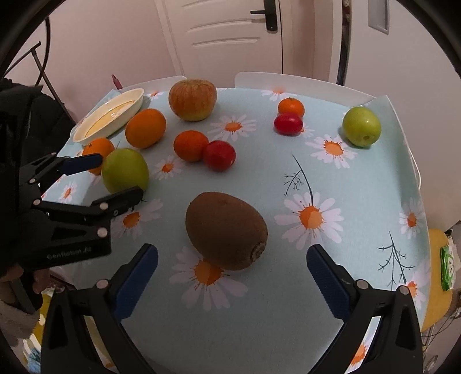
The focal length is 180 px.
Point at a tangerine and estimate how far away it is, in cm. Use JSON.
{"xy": [190, 145], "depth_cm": 17.3}
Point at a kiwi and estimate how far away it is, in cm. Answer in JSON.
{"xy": [226, 231], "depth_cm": 10.7}
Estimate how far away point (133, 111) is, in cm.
27.8
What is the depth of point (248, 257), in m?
0.105
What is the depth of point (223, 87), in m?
1.129
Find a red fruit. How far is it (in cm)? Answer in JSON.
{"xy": [218, 155], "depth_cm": 16.4}
